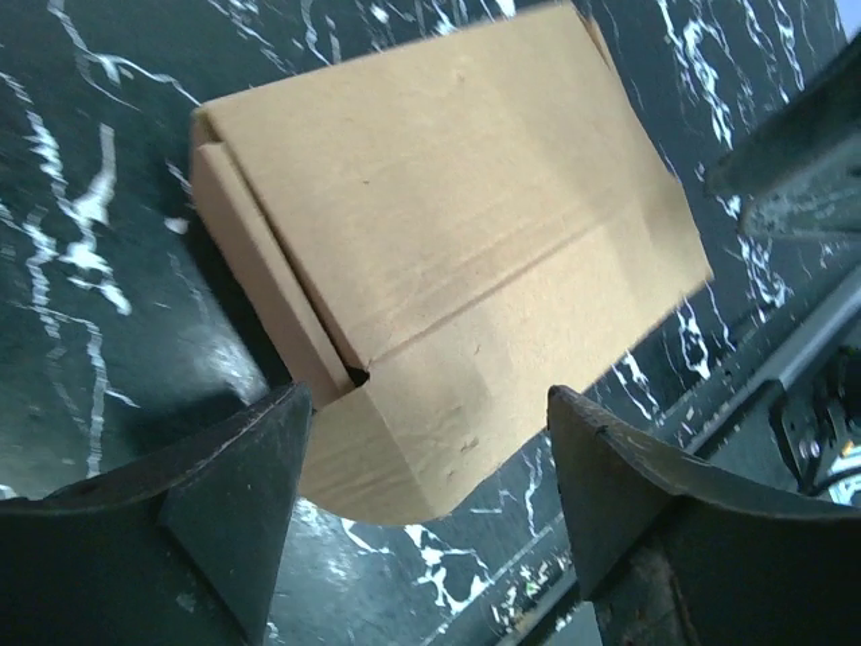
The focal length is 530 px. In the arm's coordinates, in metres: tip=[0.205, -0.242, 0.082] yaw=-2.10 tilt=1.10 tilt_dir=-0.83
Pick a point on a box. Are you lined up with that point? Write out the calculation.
Box: pixel (450, 218)
Where the gripper would land if lowered straight down: (404, 396)
Gap right in the picture ≈ 0.016 m
Gap up in the picture ≈ 0.060 m
Picture right, in the arm's axes = (cos(yaw), sin(yaw)) = (cos(-2.10), sin(-2.10)) = (-0.505, -0.863)
Picture up, in the arm's axes = (-sin(yaw), cos(yaw)) = (0.863, -0.505)
Move = gap right · picture right + gap up · picture up = 0.016 · (-0.505, -0.863) + 0.060 · (0.863, -0.505) = (0.044, -0.044) m
Target = tip + move = (0.205, -0.242) + (0.044, -0.044) = (0.249, -0.286) m
Distance to move = √(0.044² + (-0.044)²) = 0.062 m
Lined up (within 0.02 m)? 0.062 ≥ 0.02, so no
